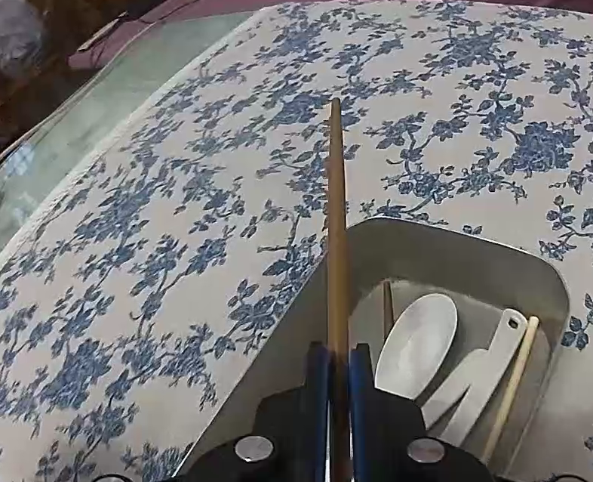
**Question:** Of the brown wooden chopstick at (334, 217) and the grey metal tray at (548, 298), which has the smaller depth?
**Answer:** brown wooden chopstick

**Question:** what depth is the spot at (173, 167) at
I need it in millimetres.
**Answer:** 439

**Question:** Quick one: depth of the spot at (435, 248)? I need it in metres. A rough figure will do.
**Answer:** 0.24

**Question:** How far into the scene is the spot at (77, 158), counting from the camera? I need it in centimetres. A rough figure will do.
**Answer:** 56

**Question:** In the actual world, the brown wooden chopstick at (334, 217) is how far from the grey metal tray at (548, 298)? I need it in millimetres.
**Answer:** 121

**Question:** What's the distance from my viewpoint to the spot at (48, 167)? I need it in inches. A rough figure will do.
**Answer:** 23

